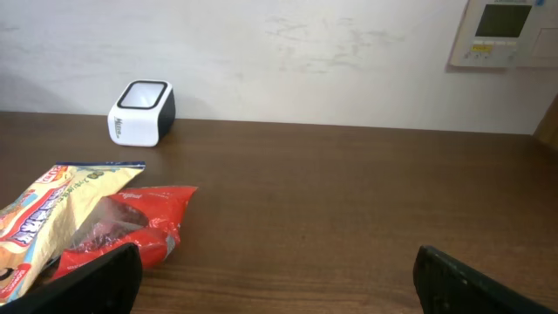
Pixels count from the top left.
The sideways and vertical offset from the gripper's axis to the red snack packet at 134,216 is 5.9 inches to the left and 4.4 inches down.
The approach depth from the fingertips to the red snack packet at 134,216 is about 6.7 inches.
